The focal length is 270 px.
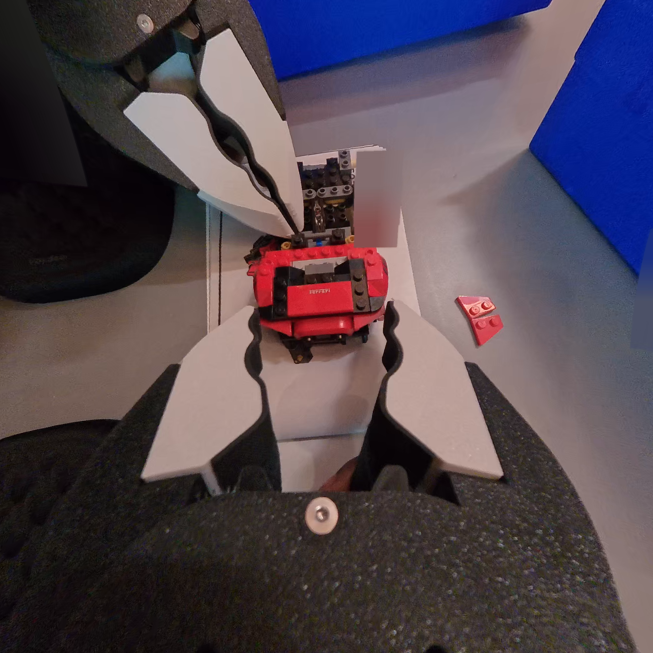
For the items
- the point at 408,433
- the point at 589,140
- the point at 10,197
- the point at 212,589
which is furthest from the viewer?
the point at 10,197

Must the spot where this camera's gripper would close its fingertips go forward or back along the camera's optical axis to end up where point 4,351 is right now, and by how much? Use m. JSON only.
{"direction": "forward", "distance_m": 0.028}

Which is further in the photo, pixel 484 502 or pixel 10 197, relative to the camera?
pixel 10 197

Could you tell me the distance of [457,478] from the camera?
0.196 feet

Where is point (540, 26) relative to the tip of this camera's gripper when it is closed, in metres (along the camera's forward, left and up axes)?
(0.083, -0.178, 0.239)

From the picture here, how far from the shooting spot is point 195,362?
0.296ft

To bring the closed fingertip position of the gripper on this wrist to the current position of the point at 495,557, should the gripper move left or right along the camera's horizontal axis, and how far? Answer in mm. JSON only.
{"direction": "right", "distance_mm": 28}

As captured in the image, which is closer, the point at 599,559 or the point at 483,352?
the point at 599,559

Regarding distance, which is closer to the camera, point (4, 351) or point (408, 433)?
point (408, 433)

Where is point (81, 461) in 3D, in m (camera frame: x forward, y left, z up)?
(0.134, 0.120, -0.066)

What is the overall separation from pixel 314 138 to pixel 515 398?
221mm

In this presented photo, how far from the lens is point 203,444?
2.58 inches

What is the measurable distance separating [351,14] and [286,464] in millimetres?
299

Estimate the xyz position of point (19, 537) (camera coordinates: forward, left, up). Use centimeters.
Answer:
(12.4, 13.9, -9.6)

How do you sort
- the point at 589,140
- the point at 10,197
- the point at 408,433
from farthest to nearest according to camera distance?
the point at 10,197, the point at 589,140, the point at 408,433

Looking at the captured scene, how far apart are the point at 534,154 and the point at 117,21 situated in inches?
9.45

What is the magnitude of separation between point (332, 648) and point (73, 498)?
0.06m

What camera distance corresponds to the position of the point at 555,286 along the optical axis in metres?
0.16

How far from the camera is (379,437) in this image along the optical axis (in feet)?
0.26

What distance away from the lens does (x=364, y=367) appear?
15.4cm

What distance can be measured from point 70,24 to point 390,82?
0.20m

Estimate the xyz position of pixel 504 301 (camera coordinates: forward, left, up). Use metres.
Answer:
(0.163, -0.106, 0.015)

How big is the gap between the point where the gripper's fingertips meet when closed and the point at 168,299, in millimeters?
105

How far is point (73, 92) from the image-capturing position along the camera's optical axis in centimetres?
11.3

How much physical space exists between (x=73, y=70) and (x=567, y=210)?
0.881ft

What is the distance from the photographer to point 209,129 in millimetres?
132

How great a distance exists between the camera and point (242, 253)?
0.18 m
